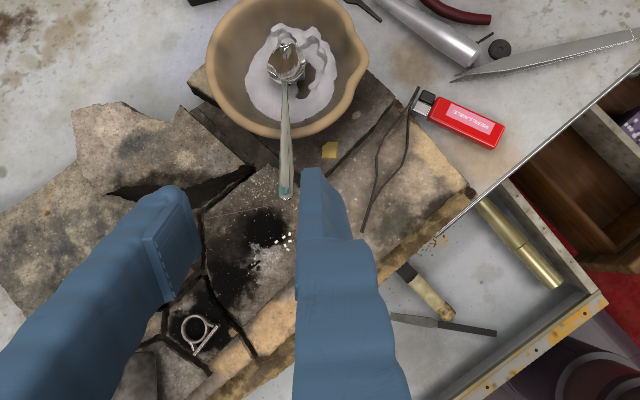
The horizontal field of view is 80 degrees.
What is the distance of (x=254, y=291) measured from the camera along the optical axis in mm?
294

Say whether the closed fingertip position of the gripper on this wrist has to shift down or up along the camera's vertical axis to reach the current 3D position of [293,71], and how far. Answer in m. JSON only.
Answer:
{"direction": "up", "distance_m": 0.097}

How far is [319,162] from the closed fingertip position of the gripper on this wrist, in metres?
0.106

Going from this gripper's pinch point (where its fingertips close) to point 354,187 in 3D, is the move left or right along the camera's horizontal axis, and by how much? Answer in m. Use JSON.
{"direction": "right", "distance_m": 0.036}

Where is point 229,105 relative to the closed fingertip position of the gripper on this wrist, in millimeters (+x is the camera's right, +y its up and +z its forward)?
(-53, 64, 64)

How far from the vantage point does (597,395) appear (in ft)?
1.879

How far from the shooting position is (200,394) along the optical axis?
0.299 m

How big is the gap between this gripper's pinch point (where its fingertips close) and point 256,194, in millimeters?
118

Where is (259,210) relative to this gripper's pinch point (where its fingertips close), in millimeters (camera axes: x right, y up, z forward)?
(-40, -8, 108)

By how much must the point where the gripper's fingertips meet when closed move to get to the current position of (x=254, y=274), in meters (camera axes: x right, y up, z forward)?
(-0.043, -0.057, 0.102)

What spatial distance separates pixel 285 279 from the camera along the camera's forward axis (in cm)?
29.4

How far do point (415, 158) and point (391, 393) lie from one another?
261mm

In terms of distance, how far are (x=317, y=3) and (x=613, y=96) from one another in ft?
1.954

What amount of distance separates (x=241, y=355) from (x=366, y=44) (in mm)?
288

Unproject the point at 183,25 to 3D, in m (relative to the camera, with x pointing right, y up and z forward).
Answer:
(-0.129, 0.164, 0.361)

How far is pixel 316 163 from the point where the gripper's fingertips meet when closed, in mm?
106

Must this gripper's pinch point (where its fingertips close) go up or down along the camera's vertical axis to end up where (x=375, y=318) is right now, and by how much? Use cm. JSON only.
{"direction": "down", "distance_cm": 2.6}

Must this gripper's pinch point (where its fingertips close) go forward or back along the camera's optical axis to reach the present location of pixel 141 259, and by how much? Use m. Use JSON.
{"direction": "back", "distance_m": 0.049}

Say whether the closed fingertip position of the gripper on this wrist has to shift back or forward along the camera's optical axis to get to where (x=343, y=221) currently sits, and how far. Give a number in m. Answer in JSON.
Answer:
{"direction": "back", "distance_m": 0.040}

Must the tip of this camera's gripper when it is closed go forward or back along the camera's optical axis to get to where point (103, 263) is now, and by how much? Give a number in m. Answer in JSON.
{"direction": "back", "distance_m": 0.065}
